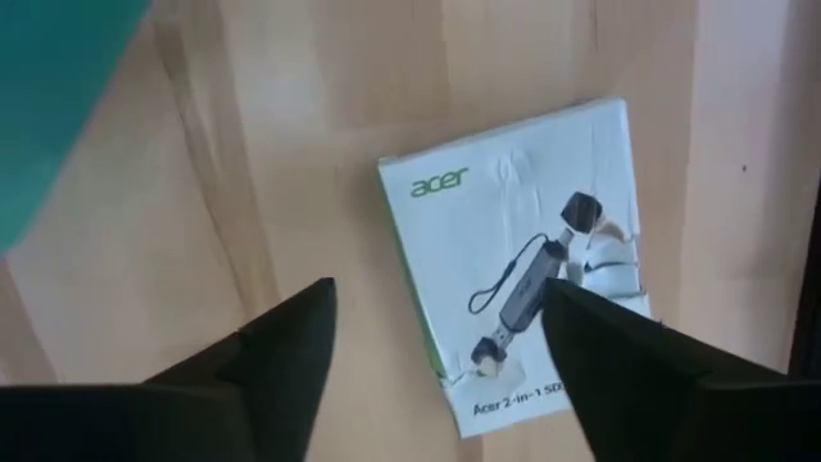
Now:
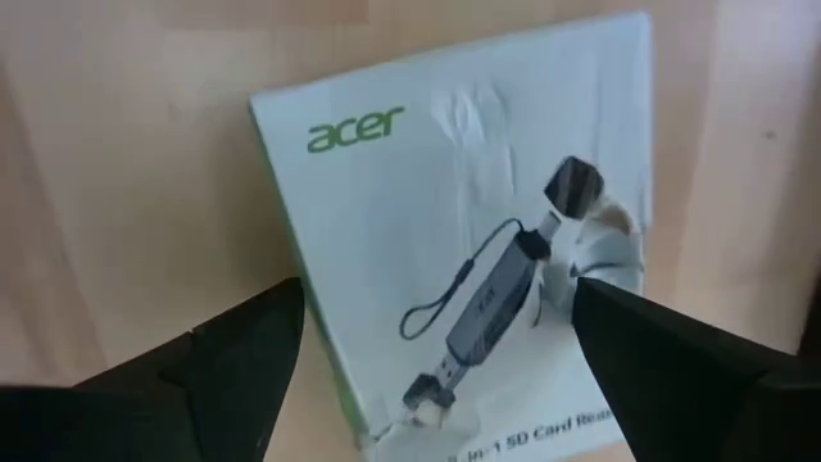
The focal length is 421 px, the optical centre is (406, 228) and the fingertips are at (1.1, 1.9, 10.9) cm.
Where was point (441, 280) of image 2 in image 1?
[494, 274]
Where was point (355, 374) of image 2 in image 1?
[438, 338]
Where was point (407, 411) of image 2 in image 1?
[473, 364]
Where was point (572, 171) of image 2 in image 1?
[579, 201]
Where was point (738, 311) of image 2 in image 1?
[733, 300]
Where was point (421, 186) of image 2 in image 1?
[480, 215]
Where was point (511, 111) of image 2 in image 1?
[536, 165]
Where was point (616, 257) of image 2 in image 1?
[617, 257]
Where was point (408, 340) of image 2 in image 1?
[474, 314]
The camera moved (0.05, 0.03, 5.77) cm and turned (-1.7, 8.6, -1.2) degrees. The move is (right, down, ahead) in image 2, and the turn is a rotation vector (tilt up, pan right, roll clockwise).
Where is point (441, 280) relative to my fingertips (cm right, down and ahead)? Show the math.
Same point in image 1: (494, 274)
Lens distortion: small
Without the rotation = (494, 274) rotated by (1.7, -8.6, 1.2) degrees = (429, 262)
Parallax in y = 262 − 280 = -18 px
Pixels from centre = 262 − 228 = 34 px
Depth = (focal length × move down − pixels from centre × move ahead) ÷ parallax = (421 × 0.03 − 34 × 5.77) ÷ (-18) = (12.63 − 196.18) ÷ (-18) = -183.55 ÷ (-18) = 10.2 cm
Right of the camera = (x − centre x) × depth ÷ focal length = (441 − 406) × 10.2 ÷ 421 = 0.8 cm
Down from the camera = (y − centre y) × depth ÷ focal length = (280 − 228) × 10.2 ÷ 421 = 1.3 cm
From the fingertips = (right, down, depth) − fingertips = (0.8, 1.3, 10.2) − (1.1, 1.9, 10.9) = (-0.3, -0.6, -0.7) cm
Between the fingers? yes
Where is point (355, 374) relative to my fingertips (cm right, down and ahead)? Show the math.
Same point in image 1: (438, 338)
Lens distortion: small
Without the rotation = (438, 338) rotated by (1.7, -8.6, 1.2) degrees = (373, 325)
Parallax in y = 325 − 374 = -49 px
Pixels from centre = 325 − 228 = 97 px
Depth = (focal length × move down − pixels from centre × move ahead) ÷ parallax = (421 × 0.03 − 97 × 5.77) ÷ (-49) = (12.63 − 559.69) ÷ (-49) = -547.06 ÷ (-49) = 11.2 cm
Right of the camera = (x − centre x) × depth ÷ focal length = (355 − 406) × 11.2 ÷ 421 = -1.4 cm
Down from the camera = (y − centre y) × depth ÷ focal length = (374 − 228) × 11.2 ÷ 421 = 3.9 cm
From the fingertips = (right, down, depth) − fingertips = (-1.4, 3.9, 11.2) − (1.1, 1.9, 10.9) = (-2.5, 2.0, 0.3) cm
Between the fingers? no
